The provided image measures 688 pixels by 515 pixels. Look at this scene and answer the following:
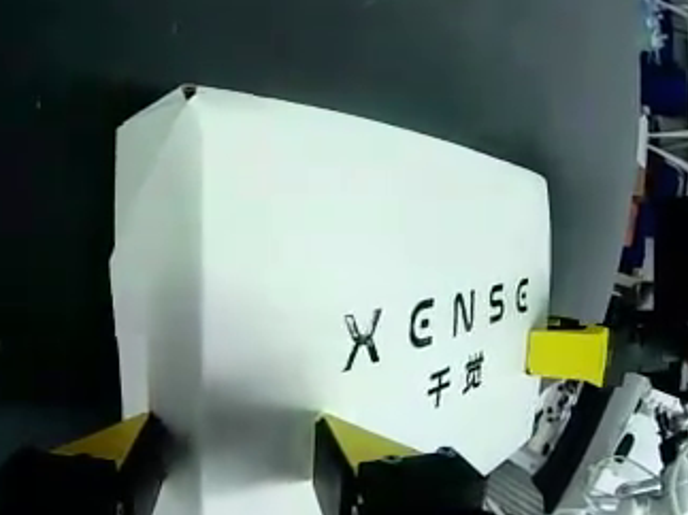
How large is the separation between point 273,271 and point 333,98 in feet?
0.292

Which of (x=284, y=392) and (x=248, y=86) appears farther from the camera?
(x=248, y=86)

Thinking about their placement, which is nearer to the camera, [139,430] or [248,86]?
[139,430]

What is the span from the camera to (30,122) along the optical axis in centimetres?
9.2

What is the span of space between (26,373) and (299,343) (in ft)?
0.273

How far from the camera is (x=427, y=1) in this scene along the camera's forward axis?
18.2 cm

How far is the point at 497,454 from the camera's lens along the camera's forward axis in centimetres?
21.0

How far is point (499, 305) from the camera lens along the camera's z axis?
0.570 feet

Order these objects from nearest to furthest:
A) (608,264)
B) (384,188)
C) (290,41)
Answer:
(384,188) → (290,41) → (608,264)

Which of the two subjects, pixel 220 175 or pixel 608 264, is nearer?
pixel 220 175

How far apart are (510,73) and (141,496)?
270 millimetres

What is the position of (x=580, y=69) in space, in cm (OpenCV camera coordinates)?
(21.7, -15.9, 33.2)

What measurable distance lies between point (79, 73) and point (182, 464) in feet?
0.342

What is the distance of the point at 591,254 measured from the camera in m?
0.445

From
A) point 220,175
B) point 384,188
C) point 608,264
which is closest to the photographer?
point 220,175

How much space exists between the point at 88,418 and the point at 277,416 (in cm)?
7.2

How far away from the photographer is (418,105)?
191 millimetres

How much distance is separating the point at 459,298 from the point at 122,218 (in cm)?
10.8

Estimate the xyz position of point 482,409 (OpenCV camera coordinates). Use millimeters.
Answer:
(61, 63, 178)

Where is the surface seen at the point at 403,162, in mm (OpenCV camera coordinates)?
(17, -26, 123)

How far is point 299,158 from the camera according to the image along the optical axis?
9.7 centimetres

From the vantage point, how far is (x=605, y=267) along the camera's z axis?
0.523 m

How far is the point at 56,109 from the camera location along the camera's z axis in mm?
96
